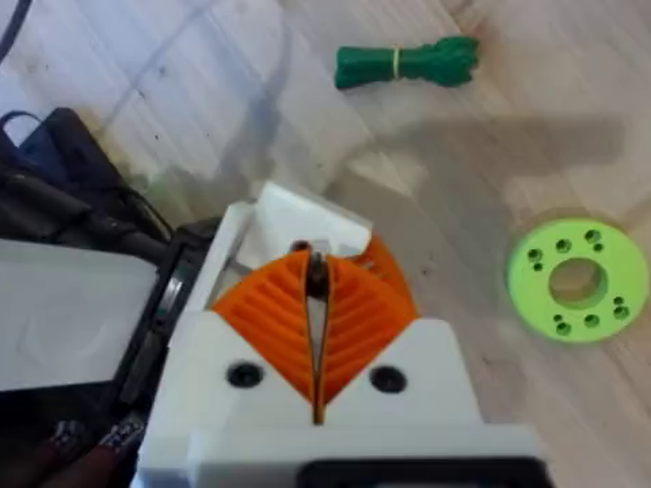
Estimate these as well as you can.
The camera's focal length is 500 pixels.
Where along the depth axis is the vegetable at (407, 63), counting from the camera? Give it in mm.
339mm
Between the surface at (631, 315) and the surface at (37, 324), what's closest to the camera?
the surface at (37, 324)
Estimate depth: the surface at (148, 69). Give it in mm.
401mm
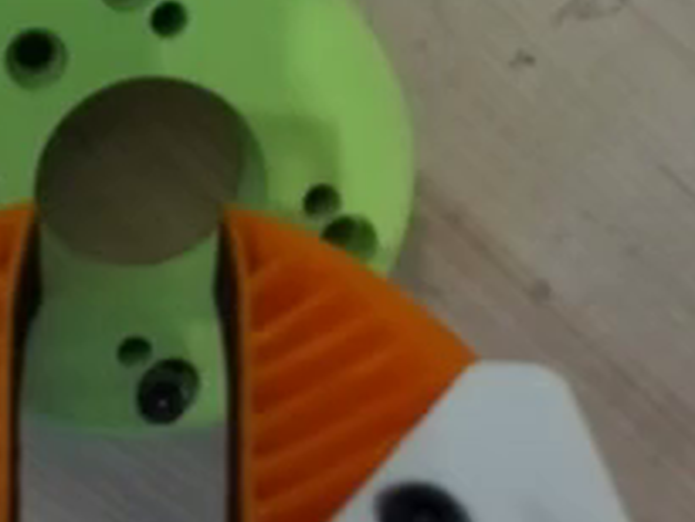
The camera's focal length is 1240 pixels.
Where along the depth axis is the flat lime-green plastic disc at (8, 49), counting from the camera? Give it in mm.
185mm
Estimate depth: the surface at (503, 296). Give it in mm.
241mm
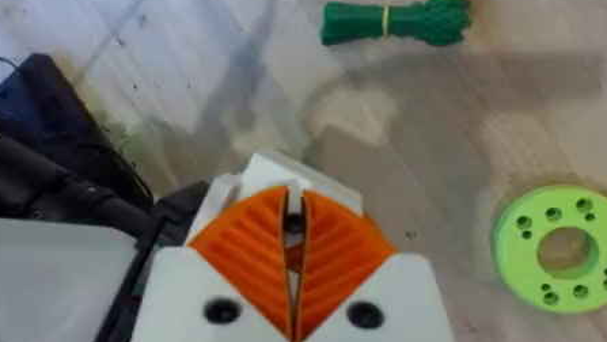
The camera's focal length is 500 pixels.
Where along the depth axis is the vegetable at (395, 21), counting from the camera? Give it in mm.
331mm
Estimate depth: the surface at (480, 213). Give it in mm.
366mm
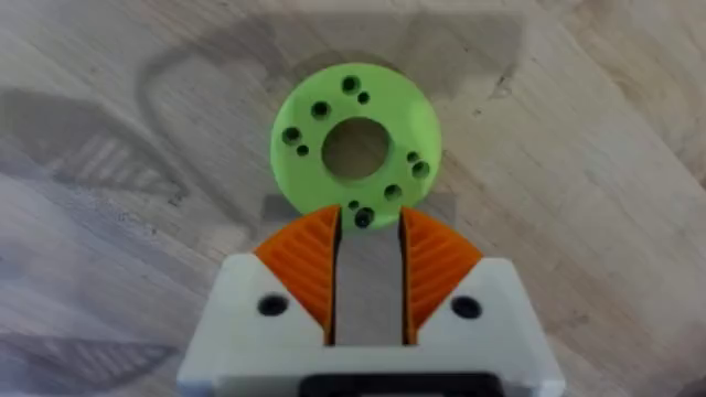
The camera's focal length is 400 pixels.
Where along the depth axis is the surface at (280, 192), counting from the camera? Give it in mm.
225mm
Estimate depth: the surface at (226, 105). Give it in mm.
205mm
